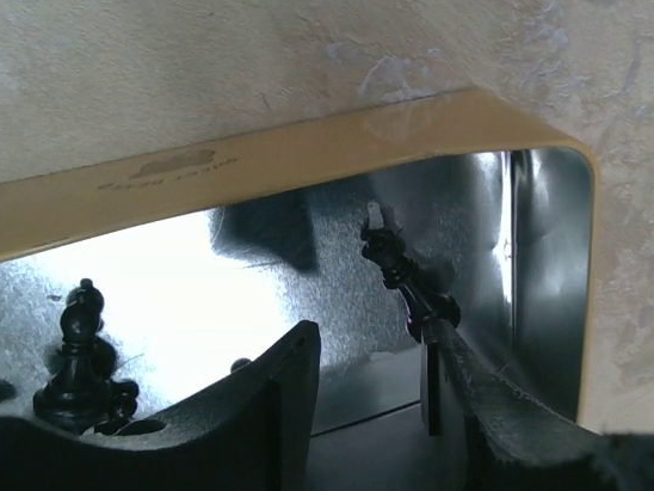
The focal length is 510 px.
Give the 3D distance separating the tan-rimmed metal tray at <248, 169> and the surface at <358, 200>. Just about 5 cm.
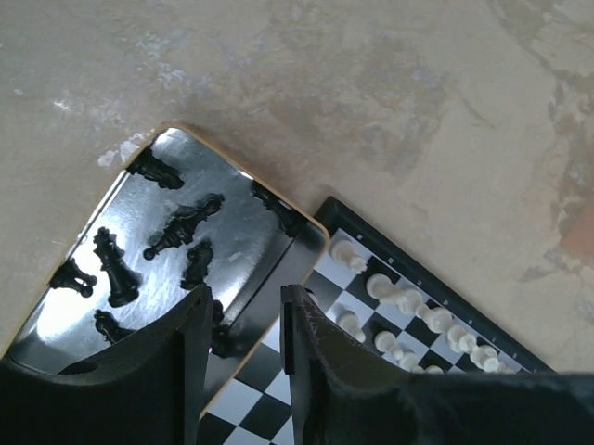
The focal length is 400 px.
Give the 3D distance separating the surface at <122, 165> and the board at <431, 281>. Just about 23 cm.
